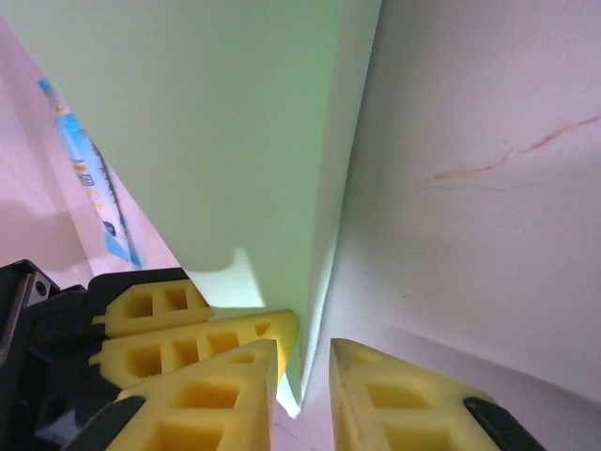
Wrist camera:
camera-to-point at column 245, row 286 distance: 12 cm
nearer to lens (the point at column 396, row 159 / the point at column 280, row 375): the point at column 396, row 159
nearer item, the point at column 430, row 374 vs the point at column 26, row 117: the point at column 430, row 374
